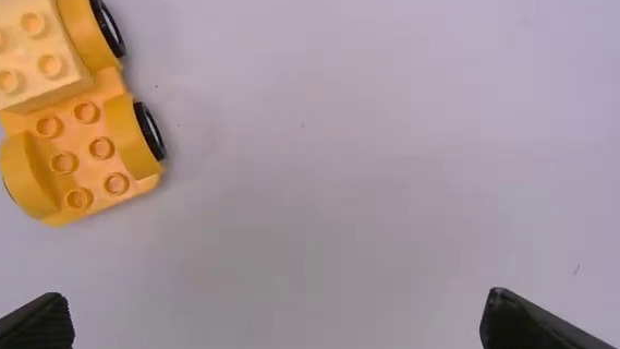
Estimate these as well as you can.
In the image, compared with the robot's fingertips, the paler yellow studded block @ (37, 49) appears higher.
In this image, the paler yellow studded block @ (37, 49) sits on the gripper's left.
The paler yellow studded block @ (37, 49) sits 15.1 cm from the camera.
